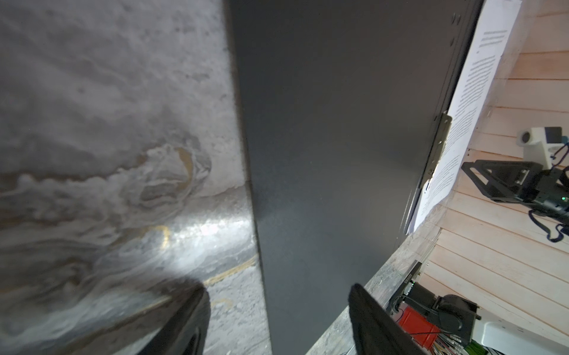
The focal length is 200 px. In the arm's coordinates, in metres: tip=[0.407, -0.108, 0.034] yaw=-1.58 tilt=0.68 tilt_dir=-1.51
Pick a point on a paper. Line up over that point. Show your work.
Paper: at (498, 14)
Going straight down, the gripper lands at: (251, 267)
Offset right in the picture ≈ 0.342 m
Offset up in the picture ≈ 0.158 m
Picture right, in the arm's axes = (cos(yaw), sin(yaw)) = (cos(-1.58), sin(-1.58)) = (-0.009, -1.000)
Picture up, in the arm's axes = (-sin(yaw), cos(yaw)) = (1.000, -0.009)
Move = offset right × picture right + offset up × picture up = 0.342 × (-0.009, -1.000) + 0.158 × (1.000, -0.009) = (0.155, -0.343) m
Goal = tip + move = (0.407, -0.108) + (0.155, -0.343) = (0.562, -0.451) m
Length of the move = √(0.155² + (-0.343)²) = 0.376 m
Lined up before the move (within 0.02 m)? 0.376 ≥ 0.02, so no
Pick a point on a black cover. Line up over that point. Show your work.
Black cover: at (348, 70)
Going straight down, the gripper lands at: (251, 267)
Offset right in the picture ≈ 0.055 m
Offset up in the picture ≈ 0.092 m
Picture right, in the arm's axes = (cos(yaw), sin(yaw)) = (cos(-1.58), sin(-1.58)) = (-0.009, -1.000)
Picture up, in the arm's axes = (-sin(yaw), cos(yaw)) = (1.000, -0.009)
Move = offset right × picture right + offset up × picture up = 0.055 × (-0.009, -1.000) + 0.092 × (1.000, -0.009) = (0.092, -0.056) m
Goal = tip + move = (0.407, -0.108) + (0.092, -0.056) = (0.499, -0.164) m
Length of the move = √(0.092² + (-0.056)²) = 0.108 m
Lined up before the move (within 0.02 m)? 0.108 ≥ 0.02, so no
